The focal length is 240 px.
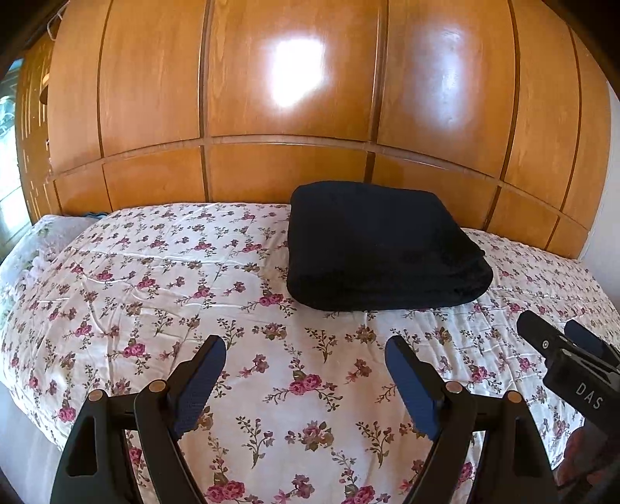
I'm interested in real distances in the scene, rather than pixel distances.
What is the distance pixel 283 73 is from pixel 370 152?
0.866ft

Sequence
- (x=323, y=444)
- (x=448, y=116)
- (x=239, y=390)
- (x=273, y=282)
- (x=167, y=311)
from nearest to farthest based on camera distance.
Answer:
(x=323, y=444), (x=239, y=390), (x=167, y=311), (x=273, y=282), (x=448, y=116)

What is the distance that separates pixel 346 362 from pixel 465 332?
16.9 centimetres

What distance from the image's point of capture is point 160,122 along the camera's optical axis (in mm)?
428

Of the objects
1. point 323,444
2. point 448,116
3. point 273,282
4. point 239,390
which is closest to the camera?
point 323,444

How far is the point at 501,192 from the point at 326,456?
2.416 ft

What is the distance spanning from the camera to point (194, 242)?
38.2 cm

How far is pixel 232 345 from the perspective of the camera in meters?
0.23

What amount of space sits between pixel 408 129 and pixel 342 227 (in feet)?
1.13

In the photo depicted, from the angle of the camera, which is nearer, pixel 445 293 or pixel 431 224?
pixel 445 293

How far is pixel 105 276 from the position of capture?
28.8cm

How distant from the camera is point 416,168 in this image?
1.595 feet

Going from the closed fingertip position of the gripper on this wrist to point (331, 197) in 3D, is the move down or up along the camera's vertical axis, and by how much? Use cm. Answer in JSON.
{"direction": "up", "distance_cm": 14.4}

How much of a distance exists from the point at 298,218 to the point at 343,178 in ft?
0.83

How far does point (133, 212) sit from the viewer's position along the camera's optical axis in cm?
48.3

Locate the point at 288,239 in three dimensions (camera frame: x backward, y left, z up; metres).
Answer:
(-0.300, 0.020, 0.037)

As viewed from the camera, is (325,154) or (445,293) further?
(325,154)

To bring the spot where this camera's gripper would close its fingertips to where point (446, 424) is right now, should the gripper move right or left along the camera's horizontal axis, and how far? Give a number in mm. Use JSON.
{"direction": "right", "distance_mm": 44}

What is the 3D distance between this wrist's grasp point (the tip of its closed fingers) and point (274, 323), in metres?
0.14

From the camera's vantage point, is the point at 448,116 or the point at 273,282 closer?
the point at 273,282

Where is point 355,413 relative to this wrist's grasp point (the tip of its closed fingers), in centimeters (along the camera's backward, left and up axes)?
(-4.5, -4.4, -9.0)

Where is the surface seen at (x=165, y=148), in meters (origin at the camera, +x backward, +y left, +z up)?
(-0.472, 0.351, 0.303)

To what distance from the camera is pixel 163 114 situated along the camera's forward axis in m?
0.42

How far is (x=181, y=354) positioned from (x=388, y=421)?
0.687 feet

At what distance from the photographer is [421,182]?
0.50 m

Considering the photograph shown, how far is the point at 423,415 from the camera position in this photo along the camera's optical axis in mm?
64

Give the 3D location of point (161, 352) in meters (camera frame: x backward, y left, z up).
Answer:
(-0.209, 0.152, -0.089)
